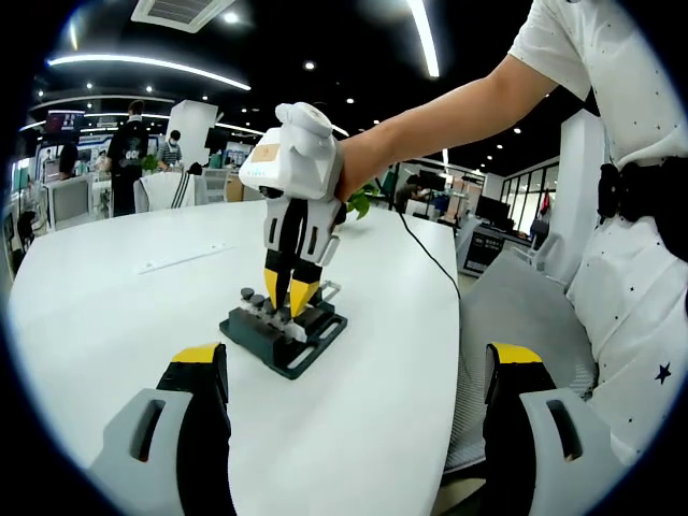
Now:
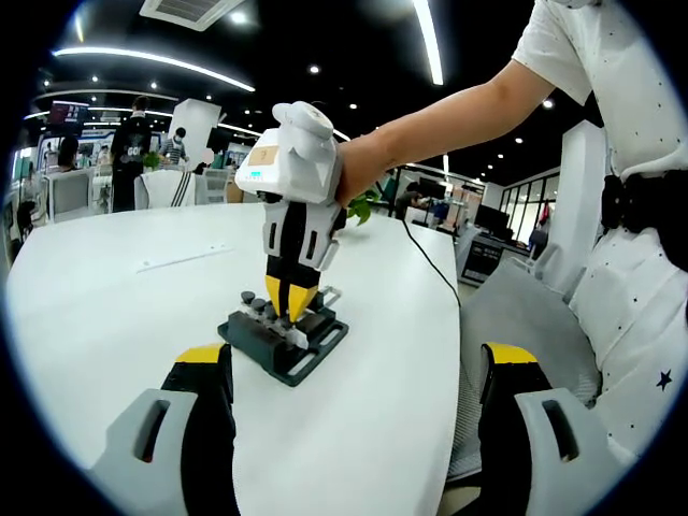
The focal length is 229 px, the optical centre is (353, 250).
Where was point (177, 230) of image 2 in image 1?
[178, 231]
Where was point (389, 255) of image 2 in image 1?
[389, 248]
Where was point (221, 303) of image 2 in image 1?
[222, 301]
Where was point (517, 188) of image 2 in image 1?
[517, 178]
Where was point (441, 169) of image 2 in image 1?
[440, 161]
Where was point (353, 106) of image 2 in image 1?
[350, 101]
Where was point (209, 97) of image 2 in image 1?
[205, 97]
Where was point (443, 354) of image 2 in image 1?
[442, 345]
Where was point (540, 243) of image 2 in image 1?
[541, 233]
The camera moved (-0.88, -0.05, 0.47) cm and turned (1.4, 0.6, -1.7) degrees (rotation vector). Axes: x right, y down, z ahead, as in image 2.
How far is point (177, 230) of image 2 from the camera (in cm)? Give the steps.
In image 1: (178, 231)
Lens distortion: too large to triangulate
Depth ≈ 56.6 cm
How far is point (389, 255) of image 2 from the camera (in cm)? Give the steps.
In image 1: (389, 248)
Lens distortion: small
With the camera's turn undone = (389, 248) rotated by (-1.4, -0.6, 1.7) degrees = (387, 255)
Disparity in x = 387 - 389 = -2 px, too small to triangulate
Depth ≈ 82.8 cm
